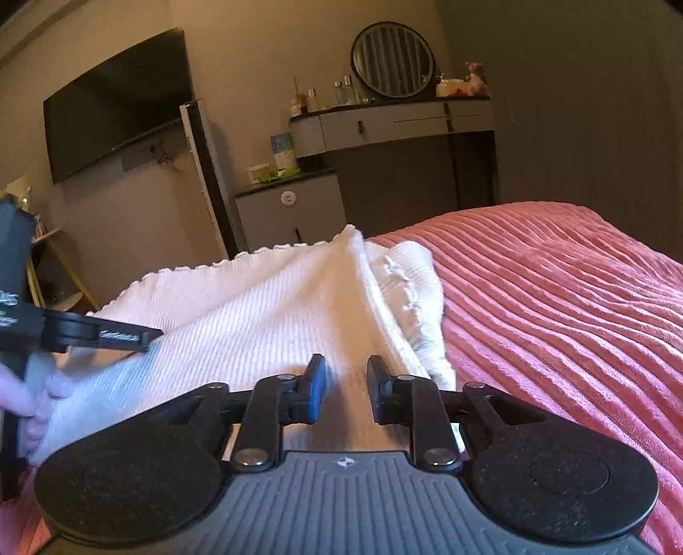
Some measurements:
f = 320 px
Q1. In terms of distance to the camera, which is greater: the pink bedspread seen at (555, 308) or the dark TV seen at (115, 102)?
A1. dark TV

Q2. depth from camera for the spot at pixel (242, 103)
(in cm) Digits only.
A2. 129.4

Q3. Farther one, the grey dressing table seen at (406, 124) or the spot at pixel (199, 233)?
A3. spot at pixel (199, 233)

Q4. I'd like the distance from the camera to the spot at pixel (564, 195). (in cm) Digits only.
A4. 91.5

Q5. Determine whether the spot at pixel (395, 216) or the spot at pixel (381, 475) is closer to the camera.
A5. spot at pixel (381, 475)

Q6. closest to cam between the spot at pixel (517, 121) and the spot at pixel (217, 145)?
A6. spot at pixel (517, 121)

